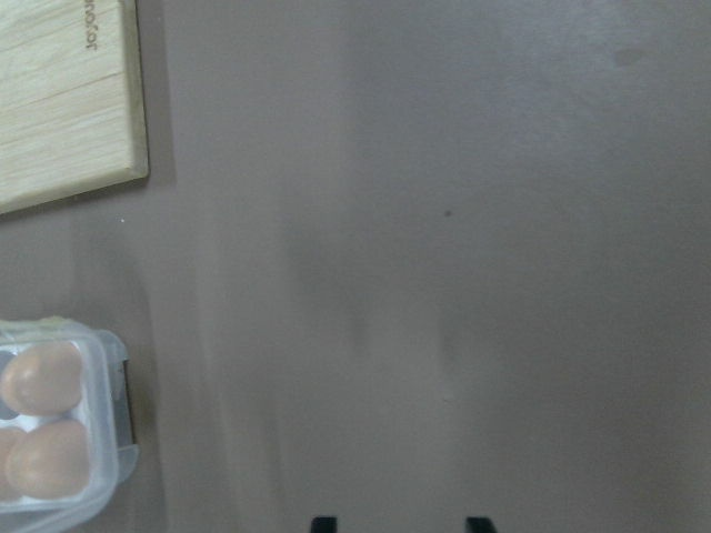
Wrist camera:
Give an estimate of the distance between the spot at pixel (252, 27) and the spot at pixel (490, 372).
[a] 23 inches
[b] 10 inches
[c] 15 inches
b
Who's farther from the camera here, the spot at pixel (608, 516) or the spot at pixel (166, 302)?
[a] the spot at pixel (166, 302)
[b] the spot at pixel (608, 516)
a
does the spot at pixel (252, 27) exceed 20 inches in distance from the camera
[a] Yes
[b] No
b
